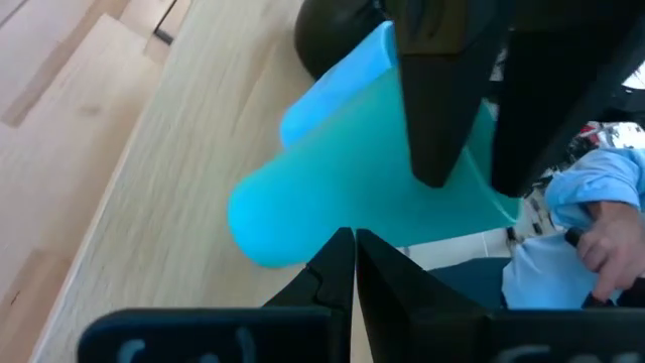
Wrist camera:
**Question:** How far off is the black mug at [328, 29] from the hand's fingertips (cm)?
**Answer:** The black mug at [328, 29] sits 20 cm from the gripper's fingertips.

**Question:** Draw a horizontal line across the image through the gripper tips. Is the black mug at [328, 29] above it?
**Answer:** Yes.

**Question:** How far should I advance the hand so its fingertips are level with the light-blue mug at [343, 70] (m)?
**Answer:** The approach depth from the fingertips to the light-blue mug at [343, 70] is about 0.10 m.

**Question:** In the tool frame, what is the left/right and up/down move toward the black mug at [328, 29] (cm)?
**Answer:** In the gripper frame, pointing the fingers straight at the black mug at [328, 29] calls for a shift of 1 cm to the left and 8 cm up.

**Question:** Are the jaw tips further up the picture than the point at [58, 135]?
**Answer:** No.

